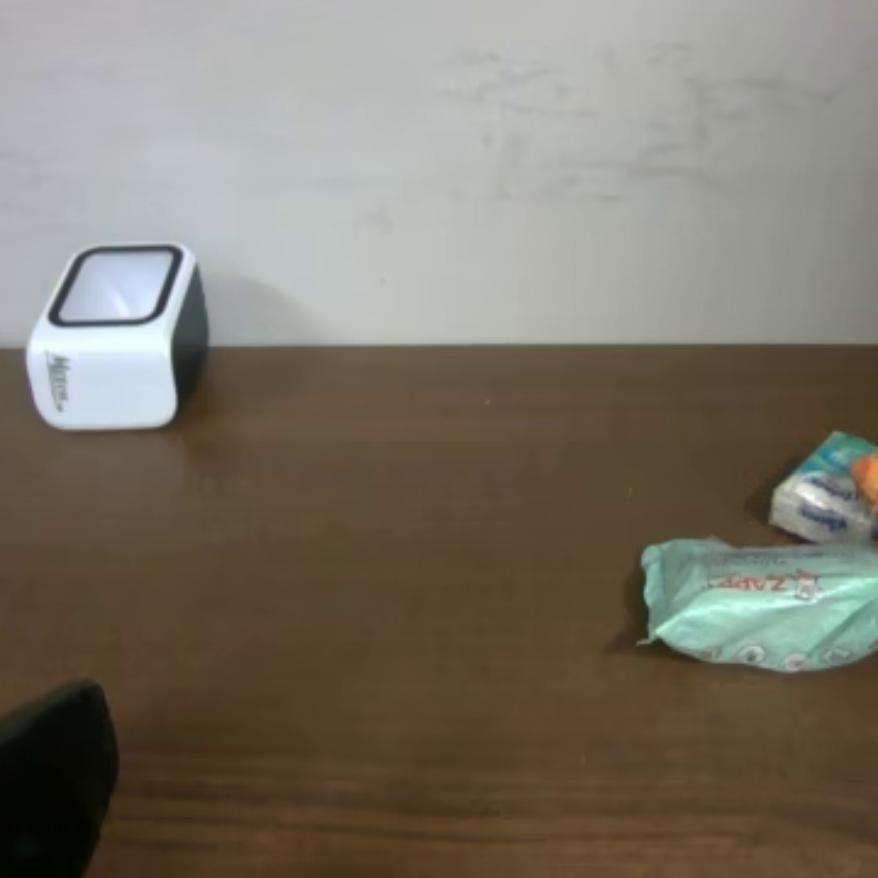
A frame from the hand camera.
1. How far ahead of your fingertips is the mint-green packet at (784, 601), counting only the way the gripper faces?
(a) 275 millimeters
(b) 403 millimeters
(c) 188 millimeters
(c)
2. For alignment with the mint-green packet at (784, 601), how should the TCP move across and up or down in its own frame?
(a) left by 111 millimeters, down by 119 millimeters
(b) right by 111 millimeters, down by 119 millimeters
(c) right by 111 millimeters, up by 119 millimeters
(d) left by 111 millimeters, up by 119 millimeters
(b)
